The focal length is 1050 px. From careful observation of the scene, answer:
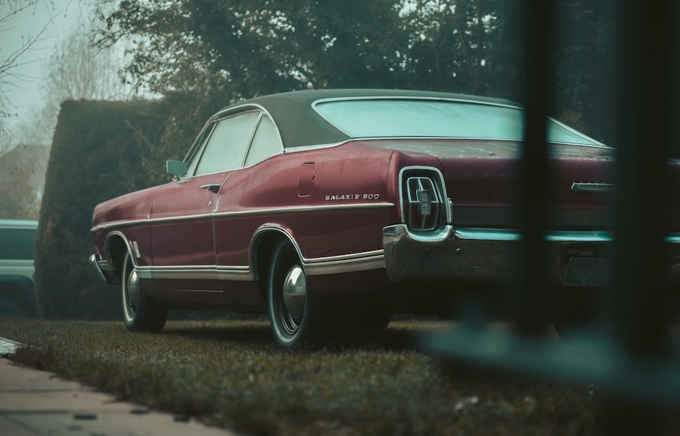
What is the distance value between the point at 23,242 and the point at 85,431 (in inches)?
545

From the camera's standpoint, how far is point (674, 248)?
210 inches

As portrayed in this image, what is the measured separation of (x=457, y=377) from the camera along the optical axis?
397 centimetres

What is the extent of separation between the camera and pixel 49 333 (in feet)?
24.6

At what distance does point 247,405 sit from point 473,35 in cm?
1420

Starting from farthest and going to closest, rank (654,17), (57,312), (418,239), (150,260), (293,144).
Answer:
(57,312)
(150,260)
(293,144)
(418,239)
(654,17)

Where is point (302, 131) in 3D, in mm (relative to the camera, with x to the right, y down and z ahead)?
(-215, -500, 6078)

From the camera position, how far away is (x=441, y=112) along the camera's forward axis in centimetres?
638

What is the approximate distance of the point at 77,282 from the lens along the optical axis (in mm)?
13963

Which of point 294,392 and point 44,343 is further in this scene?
point 44,343

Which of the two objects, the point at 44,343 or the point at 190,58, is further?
the point at 190,58

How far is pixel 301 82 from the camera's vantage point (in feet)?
56.0

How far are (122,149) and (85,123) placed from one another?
671 mm

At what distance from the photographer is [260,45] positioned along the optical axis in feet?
55.2

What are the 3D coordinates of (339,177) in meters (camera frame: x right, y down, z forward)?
(0.00, -0.21, 5.28)

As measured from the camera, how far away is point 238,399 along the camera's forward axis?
3400 mm

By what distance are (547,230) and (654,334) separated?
0.27m

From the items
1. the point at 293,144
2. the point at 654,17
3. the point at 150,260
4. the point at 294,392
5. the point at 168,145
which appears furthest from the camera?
the point at 168,145

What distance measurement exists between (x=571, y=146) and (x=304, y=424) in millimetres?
3234

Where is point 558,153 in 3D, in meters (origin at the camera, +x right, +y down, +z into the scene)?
(1.13, -0.33, 5.44)

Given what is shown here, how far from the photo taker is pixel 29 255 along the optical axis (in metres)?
16.2

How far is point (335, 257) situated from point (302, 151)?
808mm

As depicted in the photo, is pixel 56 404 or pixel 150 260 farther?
pixel 150 260
